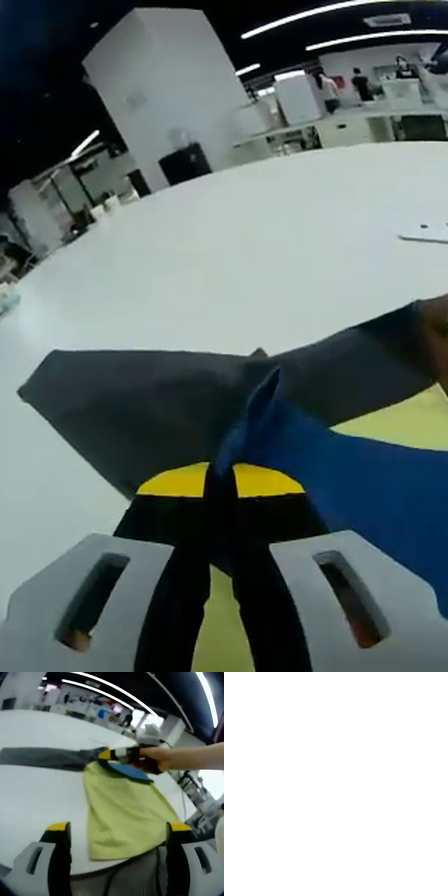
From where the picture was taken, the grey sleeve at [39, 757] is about 22.7 cm away.
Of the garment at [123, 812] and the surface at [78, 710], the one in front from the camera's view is the garment at [123, 812].
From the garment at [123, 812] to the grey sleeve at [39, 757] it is 28.2 cm.
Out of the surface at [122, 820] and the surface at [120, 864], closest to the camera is the surface at [120, 864].
